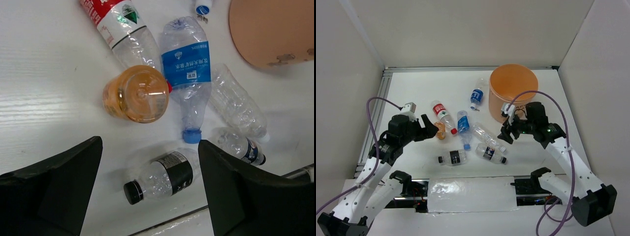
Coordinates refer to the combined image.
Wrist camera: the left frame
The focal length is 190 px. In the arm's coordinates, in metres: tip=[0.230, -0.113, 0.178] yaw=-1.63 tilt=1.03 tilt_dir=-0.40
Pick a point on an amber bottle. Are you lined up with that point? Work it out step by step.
Amber bottle: at (136, 93)
Going straight down, the gripper lands at: (100, 136)
Error right in the image ≈ 0.010 m
Error up in the image ≈ 0.047 m
Image right, in the arm's axes = (cos(yaw), sin(yaw)) = (cos(-1.63), sin(-1.63)) = (-0.059, -0.998)
Image up, in the arm's axes = (-sin(yaw), cos(yaw)) = (0.998, -0.059)
Move = error right × image right + error up × image up = 0.010 × (-0.059, -0.998) + 0.047 × (0.998, -0.059) = (0.046, -0.013) m
Goal = tip + move = (0.230, -0.113) + (0.046, -0.013) = (0.276, -0.126) m
Length of the move = √(0.046² + (-0.013)²) = 0.048 m
Lined up (within 0.02 m)? 0.048 ≥ 0.02, so no
